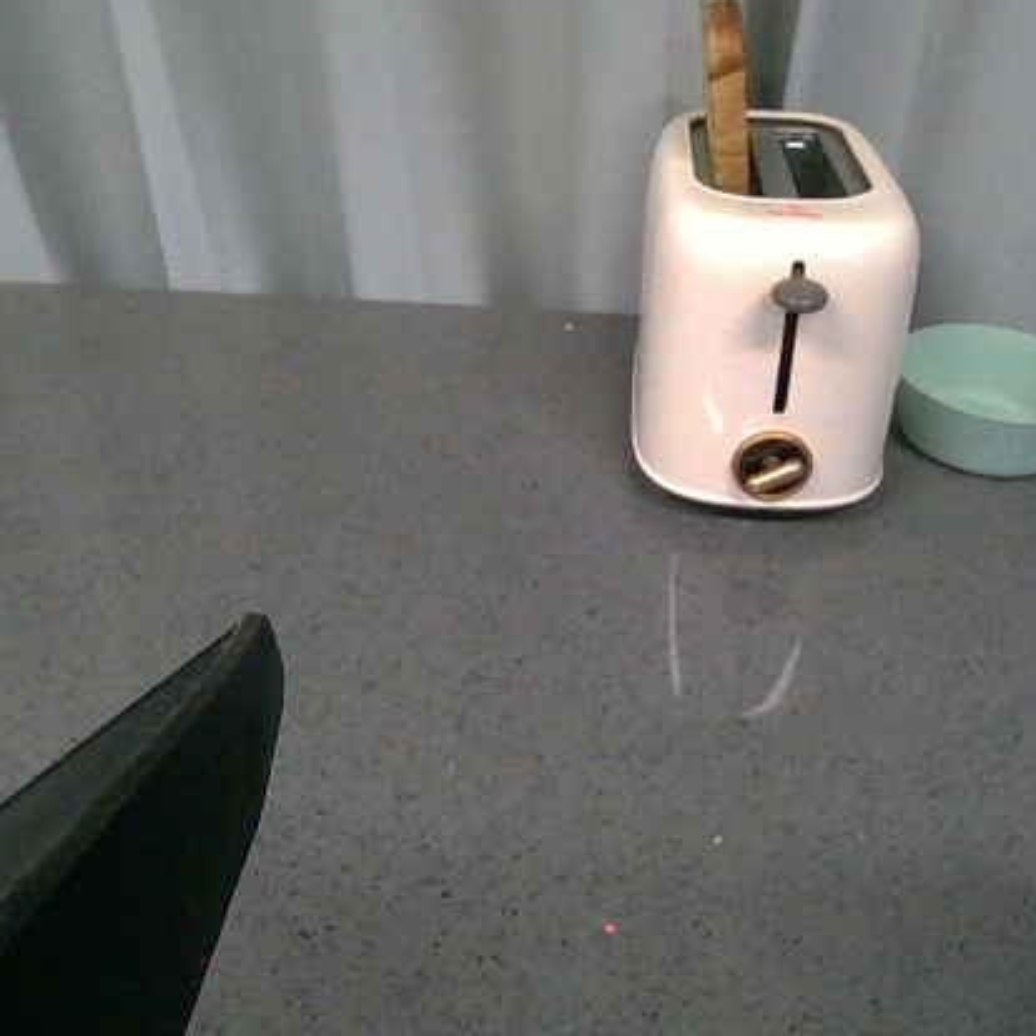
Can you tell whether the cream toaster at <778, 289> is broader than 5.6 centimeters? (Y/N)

Y.

